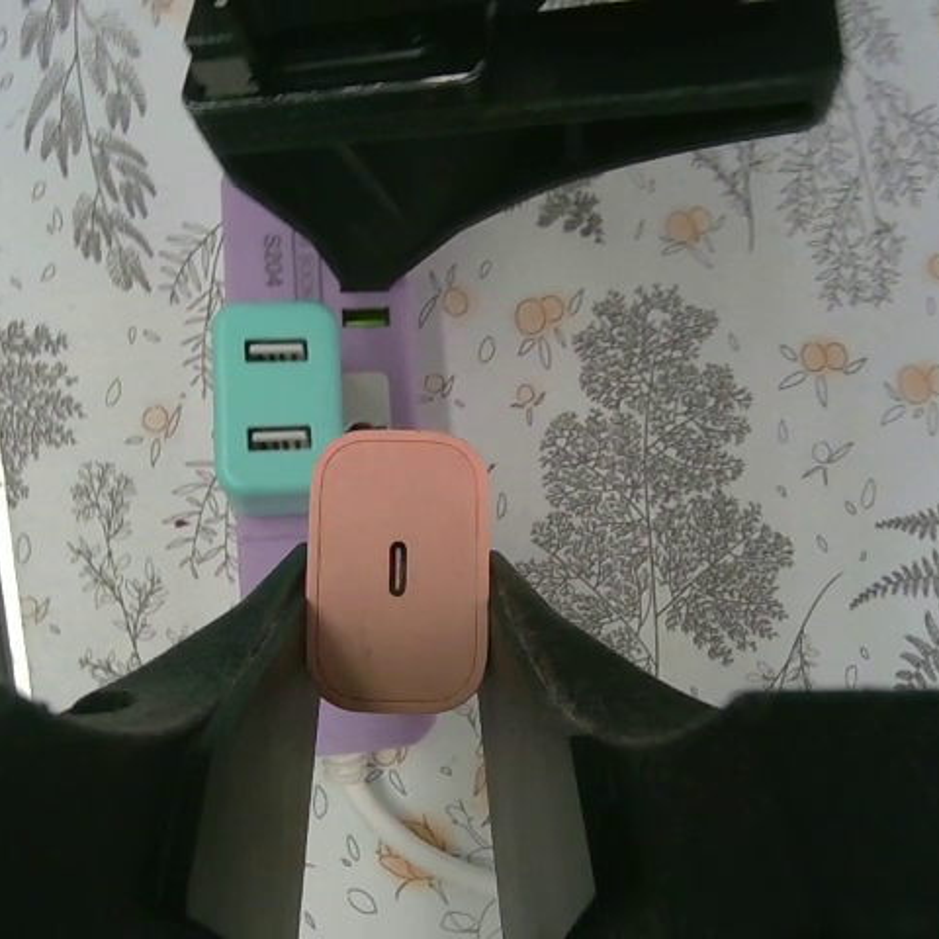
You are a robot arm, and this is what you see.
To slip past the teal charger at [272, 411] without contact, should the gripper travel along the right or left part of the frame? Right.
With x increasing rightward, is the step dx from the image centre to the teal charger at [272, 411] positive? No.
